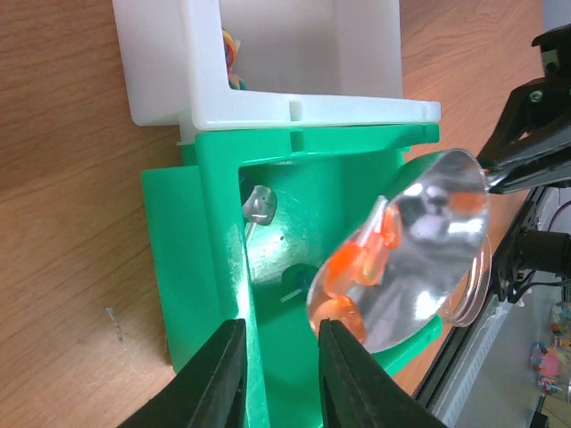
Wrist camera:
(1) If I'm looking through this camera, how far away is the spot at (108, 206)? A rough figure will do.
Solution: around 15 cm
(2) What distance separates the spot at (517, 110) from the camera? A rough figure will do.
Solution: around 20 cm
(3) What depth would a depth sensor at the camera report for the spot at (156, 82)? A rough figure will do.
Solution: around 13 cm
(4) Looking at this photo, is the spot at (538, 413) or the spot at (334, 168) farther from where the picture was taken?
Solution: the spot at (538, 413)
